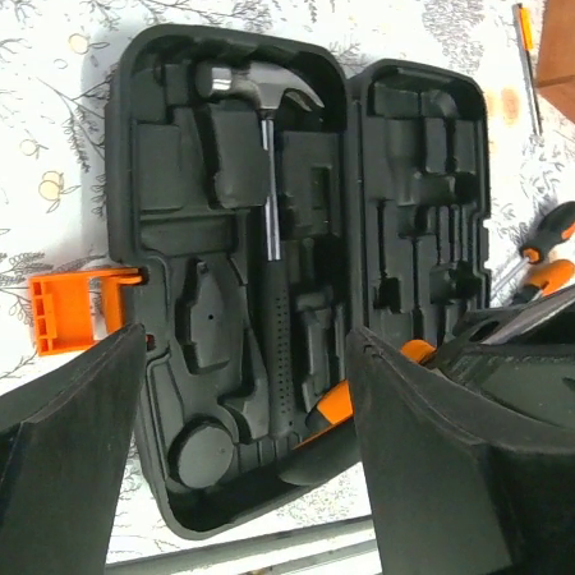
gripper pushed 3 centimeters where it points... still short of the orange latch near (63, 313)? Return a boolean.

true

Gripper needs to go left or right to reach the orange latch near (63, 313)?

left

